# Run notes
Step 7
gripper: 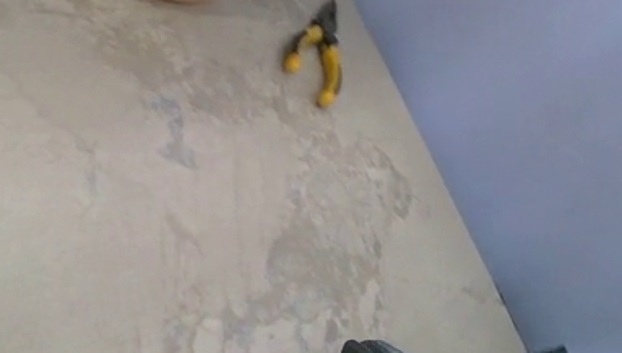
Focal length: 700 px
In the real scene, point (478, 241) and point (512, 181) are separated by 2.9 inches, point to point.
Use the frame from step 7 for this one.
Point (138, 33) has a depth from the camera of 20.0 inches.
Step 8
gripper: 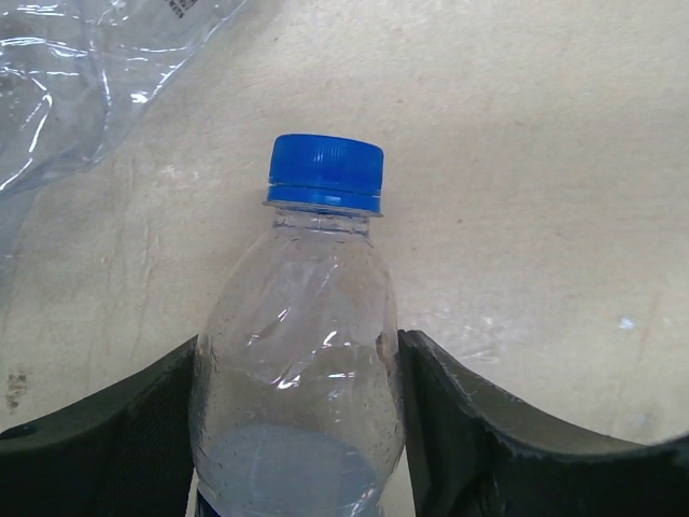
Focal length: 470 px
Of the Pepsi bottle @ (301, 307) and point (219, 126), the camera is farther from point (219, 126).
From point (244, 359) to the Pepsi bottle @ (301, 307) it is 0.7 inches.
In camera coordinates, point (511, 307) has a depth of 7.2 inches.
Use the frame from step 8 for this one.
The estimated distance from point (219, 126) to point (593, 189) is 5.6 inches.
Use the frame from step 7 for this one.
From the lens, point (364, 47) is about 30.2 inches away.
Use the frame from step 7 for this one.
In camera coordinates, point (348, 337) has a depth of 20.6 inches.
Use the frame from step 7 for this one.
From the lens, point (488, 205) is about 31.3 inches away.
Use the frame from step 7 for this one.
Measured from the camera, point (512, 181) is 30.6 inches away.
